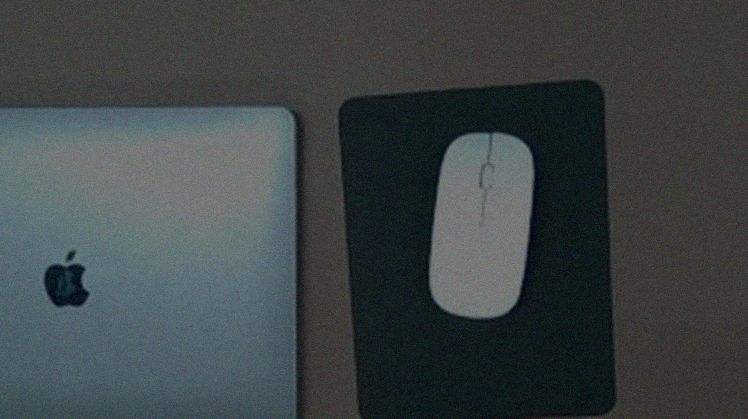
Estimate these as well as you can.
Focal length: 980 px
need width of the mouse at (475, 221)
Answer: 6 centimetres
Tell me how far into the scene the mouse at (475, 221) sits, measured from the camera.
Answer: 59 centimetres
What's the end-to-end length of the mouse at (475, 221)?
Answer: 11 centimetres
